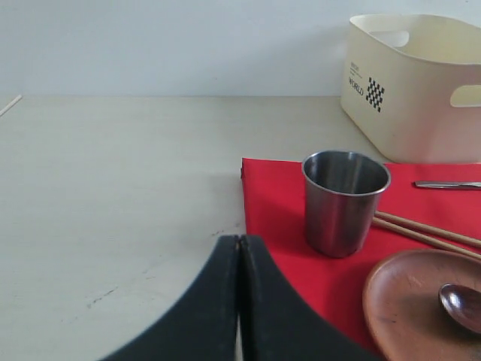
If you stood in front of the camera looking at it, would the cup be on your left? yes
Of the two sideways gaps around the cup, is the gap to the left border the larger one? yes
